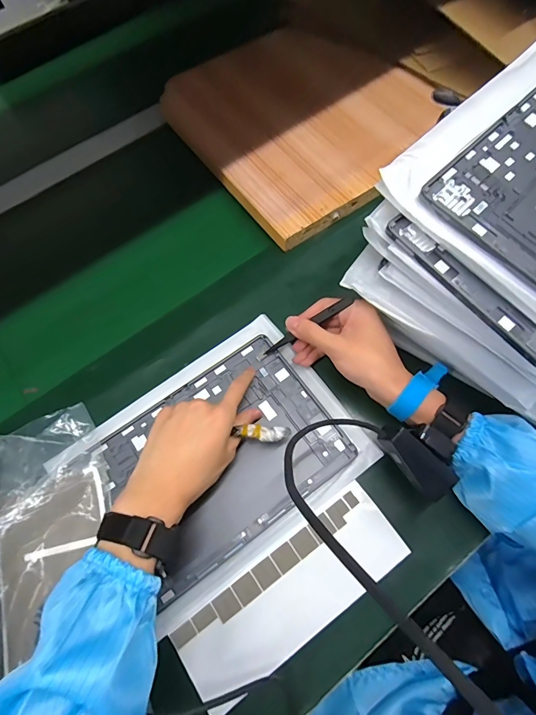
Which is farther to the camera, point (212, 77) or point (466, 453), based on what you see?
point (212, 77)

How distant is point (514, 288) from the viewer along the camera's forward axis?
0.30 m

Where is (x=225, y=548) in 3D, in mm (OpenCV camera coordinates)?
(-39, 179, 364)

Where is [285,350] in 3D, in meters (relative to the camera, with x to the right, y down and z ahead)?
(0.020, -0.008, 0.434)

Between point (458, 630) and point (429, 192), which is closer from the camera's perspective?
point (429, 192)

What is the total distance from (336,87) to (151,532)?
0.62 meters

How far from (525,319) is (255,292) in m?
0.29

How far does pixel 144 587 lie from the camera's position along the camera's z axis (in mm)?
273

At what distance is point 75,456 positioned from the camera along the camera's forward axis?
0.39 meters

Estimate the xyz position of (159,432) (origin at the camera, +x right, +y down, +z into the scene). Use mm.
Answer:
(-97, 66, 346)

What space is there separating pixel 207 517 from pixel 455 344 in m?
0.28

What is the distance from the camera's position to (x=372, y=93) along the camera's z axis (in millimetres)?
564

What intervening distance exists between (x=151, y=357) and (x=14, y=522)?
20.2 cm

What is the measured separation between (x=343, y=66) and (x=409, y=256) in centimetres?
44.0

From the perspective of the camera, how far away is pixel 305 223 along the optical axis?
47.6 cm

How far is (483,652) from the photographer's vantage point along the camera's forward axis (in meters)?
0.40

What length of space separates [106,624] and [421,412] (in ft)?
0.97

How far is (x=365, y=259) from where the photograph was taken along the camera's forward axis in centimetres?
37.8

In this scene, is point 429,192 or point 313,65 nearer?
point 429,192

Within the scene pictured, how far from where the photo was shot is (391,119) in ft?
1.77

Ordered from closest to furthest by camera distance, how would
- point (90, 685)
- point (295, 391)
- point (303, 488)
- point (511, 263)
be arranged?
1. point (90, 685)
2. point (511, 263)
3. point (303, 488)
4. point (295, 391)

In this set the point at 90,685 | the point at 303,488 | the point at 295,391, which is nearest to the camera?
the point at 90,685

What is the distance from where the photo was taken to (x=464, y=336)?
33.9 cm
